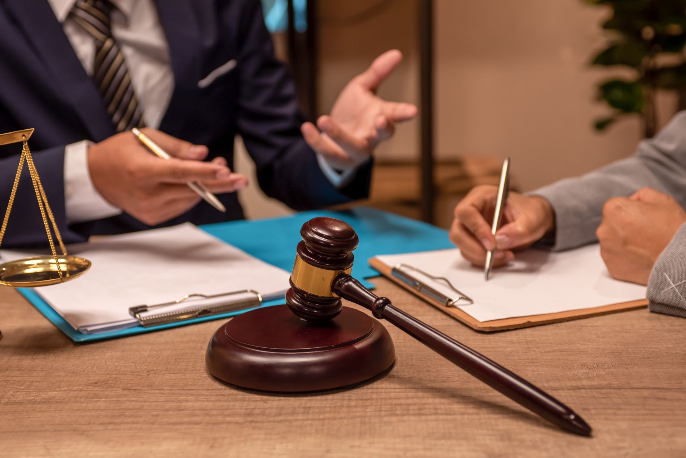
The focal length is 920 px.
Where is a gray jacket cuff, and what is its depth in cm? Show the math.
Position in the image: (568, 217)
Opposite edges: (555, 183), (580, 245)
Size in pixels = sqrt((580 - 555)**2 + (245 - 183)**2) = 67 px
Physical size ~ 6.0 cm
Distance = focal length * physical size / size in pixels = 920 * 6.0 / 67 = 82.4 cm
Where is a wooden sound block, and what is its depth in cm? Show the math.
Position in the image: (298, 350)
Opposite edges: (206, 353), (394, 349)
Size in pixels = sqrt((394 - 206)**2 + (353 - 349)**2) = 188 px
Physical size ~ 11.9 cm
Distance = focal length * physical size / size in pixels = 920 * 11.9 / 188 = 58.2 cm
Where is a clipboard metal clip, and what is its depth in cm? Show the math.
Position in the image: (197, 310)
Opposite edges: (133, 317), (261, 297)
Size in pixels = sqrt((261 - 133)**2 + (317 - 297)**2) = 130 px
Physical size ~ 9.6 cm
Distance = focal length * physical size / size in pixels = 920 * 9.6 / 130 = 67.9 cm
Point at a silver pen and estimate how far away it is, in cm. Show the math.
Position in the image: (498, 211)
Opposite edges: (486, 278), (508, 158)
Size in pixels = sqrt((508 - 486)**2 + (278 - 158)**2) = 122 px
Physical size ~ 10.4 cm
Distance = focal length * physical size / size in pixels = 920 * 10.4 / 122 = 78.4 cm
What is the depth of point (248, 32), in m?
1.238
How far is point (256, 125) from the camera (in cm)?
123.4
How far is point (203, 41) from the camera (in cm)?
111.8
